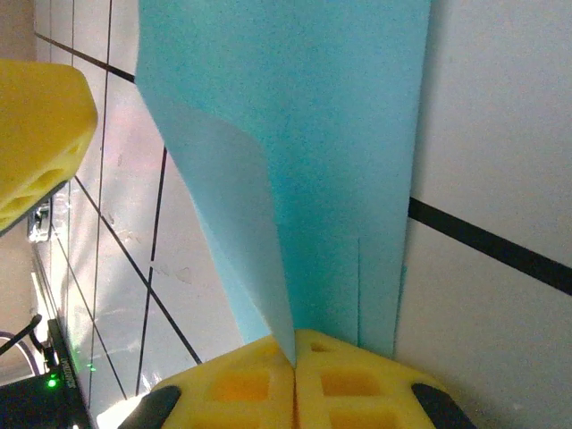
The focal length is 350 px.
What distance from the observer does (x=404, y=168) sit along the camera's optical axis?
72 mm

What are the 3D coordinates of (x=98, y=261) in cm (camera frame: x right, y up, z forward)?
(-14.3, -3.3, 26.8)

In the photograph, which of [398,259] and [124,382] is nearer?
[398,259]

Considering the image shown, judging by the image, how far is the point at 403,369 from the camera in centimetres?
6.7

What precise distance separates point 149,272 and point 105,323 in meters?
0.109

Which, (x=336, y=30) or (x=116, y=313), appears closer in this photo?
(x=336, y=30)

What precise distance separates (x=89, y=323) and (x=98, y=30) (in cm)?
23.2

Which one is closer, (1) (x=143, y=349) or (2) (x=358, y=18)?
(2) (x=358, y=18)

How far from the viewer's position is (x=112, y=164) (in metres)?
0.227

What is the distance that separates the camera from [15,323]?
633 mm

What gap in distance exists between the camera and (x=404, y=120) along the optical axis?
2.82 inches

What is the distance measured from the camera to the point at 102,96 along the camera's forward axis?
0.235m

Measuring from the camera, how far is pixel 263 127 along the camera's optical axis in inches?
3.73

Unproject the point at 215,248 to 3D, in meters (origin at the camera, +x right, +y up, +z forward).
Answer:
(-0.026, -0.011, 0.134)

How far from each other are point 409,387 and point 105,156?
0.237 m

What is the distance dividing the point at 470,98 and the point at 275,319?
6.1 centimetres

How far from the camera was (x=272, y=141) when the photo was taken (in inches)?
3.68
